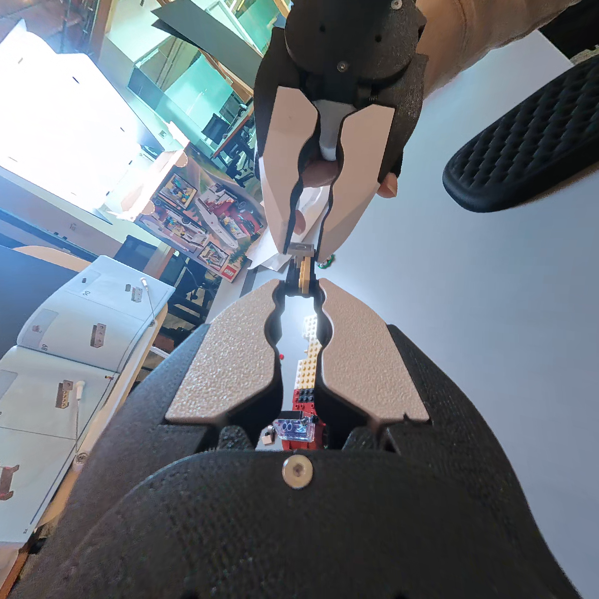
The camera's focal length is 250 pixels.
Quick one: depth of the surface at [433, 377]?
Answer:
about 7.4 cm
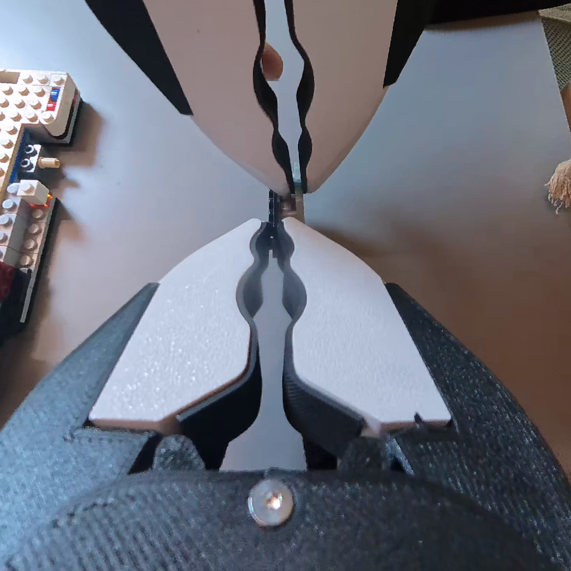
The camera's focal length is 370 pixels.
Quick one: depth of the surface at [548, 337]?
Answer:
about 18.5 cm
